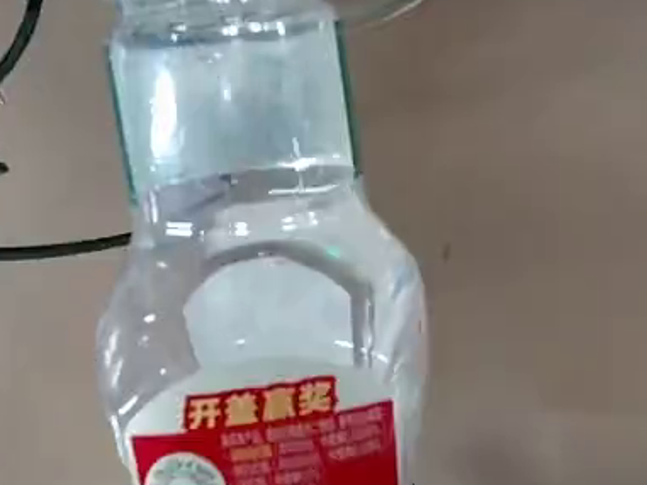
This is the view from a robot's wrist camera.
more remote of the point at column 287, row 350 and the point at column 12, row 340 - the point at column 12, row 340
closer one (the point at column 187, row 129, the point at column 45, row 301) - the point at column 187, row 129
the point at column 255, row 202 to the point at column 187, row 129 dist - 16 millimeters
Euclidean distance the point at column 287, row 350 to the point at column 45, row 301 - 840 millimeters
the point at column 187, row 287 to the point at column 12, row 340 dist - 936 millimeters
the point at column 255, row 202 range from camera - 105 millimeters
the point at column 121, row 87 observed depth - 107 millimeters
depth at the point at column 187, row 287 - 103 millimeters
